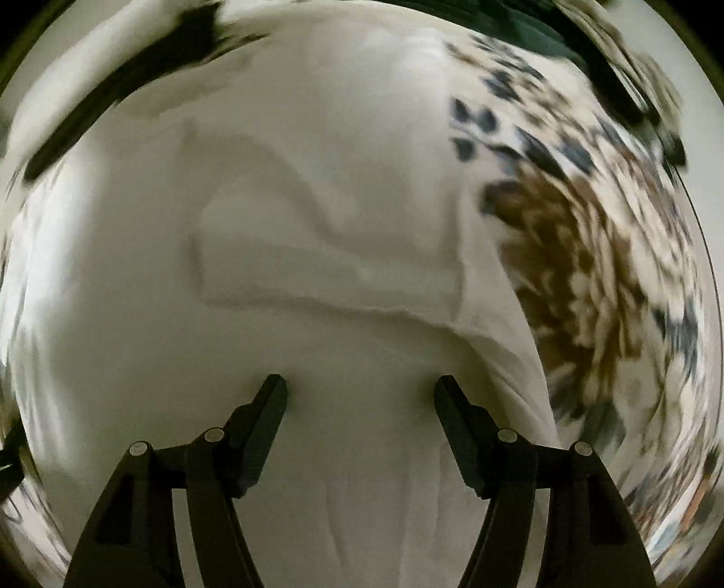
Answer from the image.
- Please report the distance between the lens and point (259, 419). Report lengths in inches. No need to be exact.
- ~3 inches
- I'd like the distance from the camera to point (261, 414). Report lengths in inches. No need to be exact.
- ~3 inches
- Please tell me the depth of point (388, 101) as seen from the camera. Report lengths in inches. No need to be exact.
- ~5 inches
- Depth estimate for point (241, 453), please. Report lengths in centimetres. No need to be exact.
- ~6 centimetres
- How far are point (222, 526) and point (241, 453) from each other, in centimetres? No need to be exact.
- ~3 centimetres
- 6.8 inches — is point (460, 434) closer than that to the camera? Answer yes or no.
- yes
